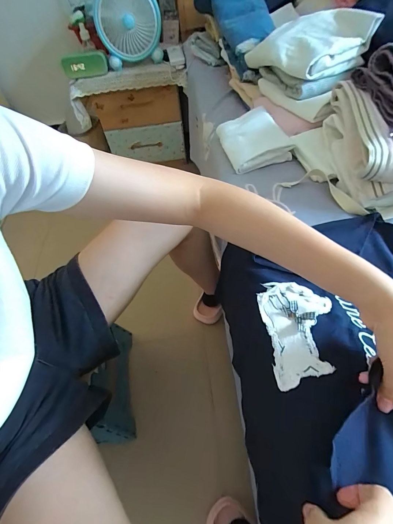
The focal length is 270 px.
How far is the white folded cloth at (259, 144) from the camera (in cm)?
55.8
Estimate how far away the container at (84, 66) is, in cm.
90.7
